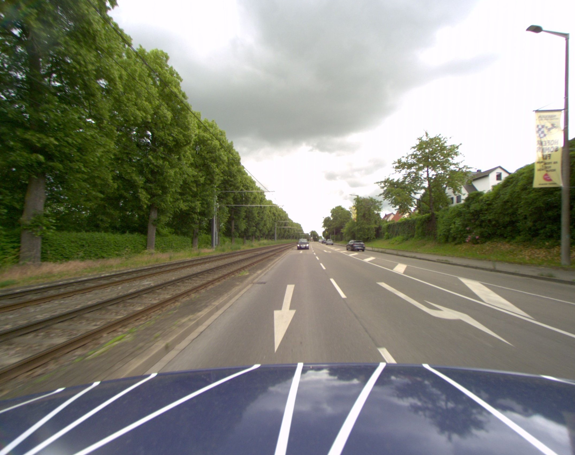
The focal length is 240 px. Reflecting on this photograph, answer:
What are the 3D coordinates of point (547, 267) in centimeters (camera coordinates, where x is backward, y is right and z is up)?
(-1109, 1270, -196)

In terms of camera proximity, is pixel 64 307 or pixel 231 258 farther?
pixel 231 258

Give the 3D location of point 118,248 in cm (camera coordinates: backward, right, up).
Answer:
(-1658, -1099, -145)

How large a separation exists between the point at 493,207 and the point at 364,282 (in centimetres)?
1435

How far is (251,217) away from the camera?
164 ft

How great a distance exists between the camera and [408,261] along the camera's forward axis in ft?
56.5

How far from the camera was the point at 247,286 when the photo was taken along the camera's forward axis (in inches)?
333

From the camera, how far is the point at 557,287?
26.7 feet

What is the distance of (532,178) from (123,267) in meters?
23.4

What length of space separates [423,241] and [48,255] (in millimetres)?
32146

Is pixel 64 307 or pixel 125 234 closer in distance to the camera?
pixel 64 307

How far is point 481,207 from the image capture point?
17.3 metres

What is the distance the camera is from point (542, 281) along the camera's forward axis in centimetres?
889

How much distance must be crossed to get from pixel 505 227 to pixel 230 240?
1383 inches

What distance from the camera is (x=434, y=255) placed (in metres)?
20.9

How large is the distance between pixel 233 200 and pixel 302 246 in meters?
13.7

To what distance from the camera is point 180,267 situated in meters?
16.6

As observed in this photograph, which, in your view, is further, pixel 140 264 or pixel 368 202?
pixel 368 202

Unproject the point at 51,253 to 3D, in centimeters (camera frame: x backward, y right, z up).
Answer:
(-1228, -1125, -128)

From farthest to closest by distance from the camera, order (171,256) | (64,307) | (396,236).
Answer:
(396,236), (171,256), (64,307)

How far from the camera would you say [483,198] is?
17309mm

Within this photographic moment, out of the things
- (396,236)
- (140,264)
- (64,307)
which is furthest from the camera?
(396,236)

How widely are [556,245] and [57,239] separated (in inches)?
1027
